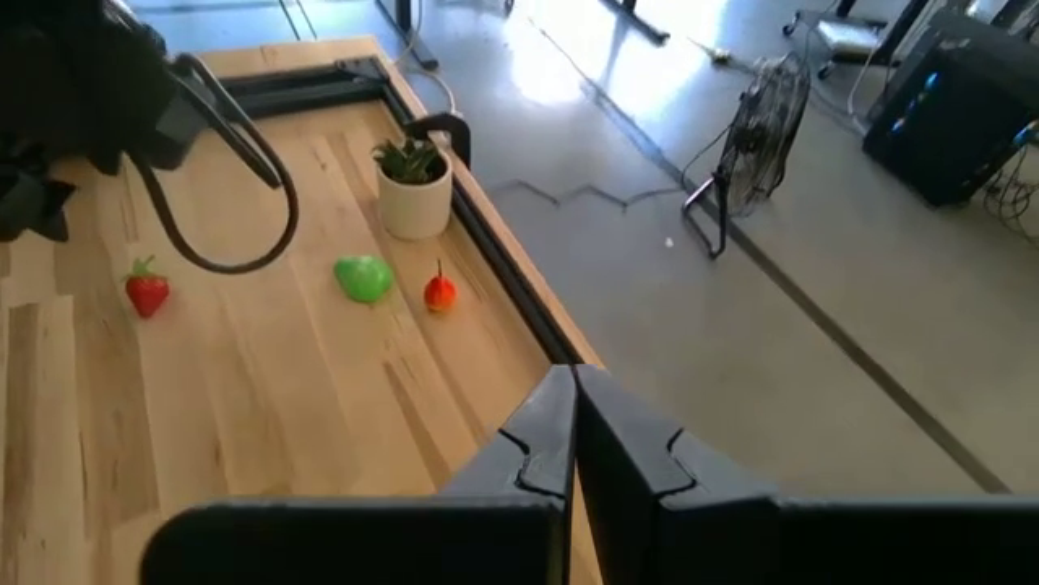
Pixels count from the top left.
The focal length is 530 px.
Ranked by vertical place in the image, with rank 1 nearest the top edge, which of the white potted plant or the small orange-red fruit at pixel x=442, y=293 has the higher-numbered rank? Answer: the small orange-red fruit
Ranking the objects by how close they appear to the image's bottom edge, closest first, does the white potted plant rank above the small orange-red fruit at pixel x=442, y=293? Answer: no
